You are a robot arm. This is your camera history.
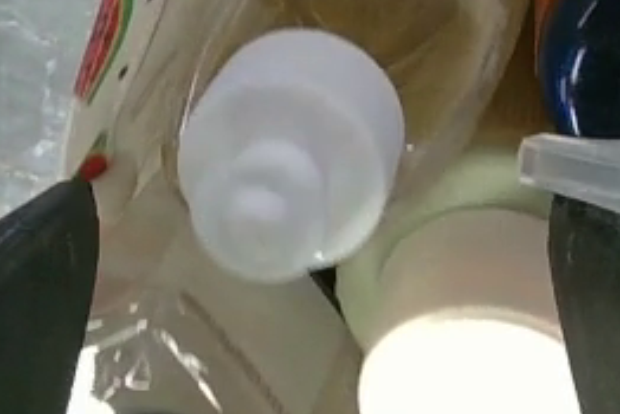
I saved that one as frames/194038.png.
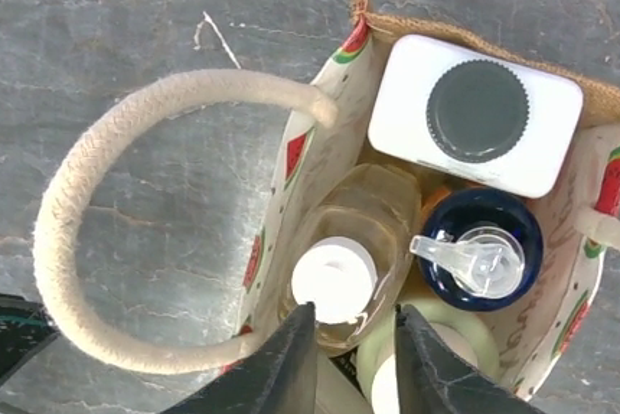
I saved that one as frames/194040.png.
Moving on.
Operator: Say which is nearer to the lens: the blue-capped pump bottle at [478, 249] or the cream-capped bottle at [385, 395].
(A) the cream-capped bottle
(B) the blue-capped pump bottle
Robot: B
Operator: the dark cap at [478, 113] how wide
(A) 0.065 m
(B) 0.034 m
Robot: B
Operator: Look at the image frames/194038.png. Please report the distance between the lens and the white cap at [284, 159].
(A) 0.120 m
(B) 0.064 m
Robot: A
